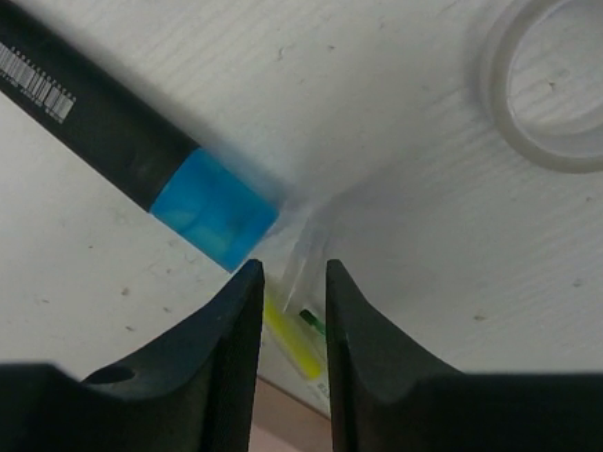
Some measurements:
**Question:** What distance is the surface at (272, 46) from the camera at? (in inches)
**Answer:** ~6.1 in

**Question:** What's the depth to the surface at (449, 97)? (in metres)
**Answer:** ~0.151 m

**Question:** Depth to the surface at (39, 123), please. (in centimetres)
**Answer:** ~16.5 cm

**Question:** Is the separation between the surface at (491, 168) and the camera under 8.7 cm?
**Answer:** no

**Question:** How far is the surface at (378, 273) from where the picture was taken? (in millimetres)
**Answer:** ~176 mm

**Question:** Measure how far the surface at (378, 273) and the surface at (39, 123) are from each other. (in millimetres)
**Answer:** ~116 mm

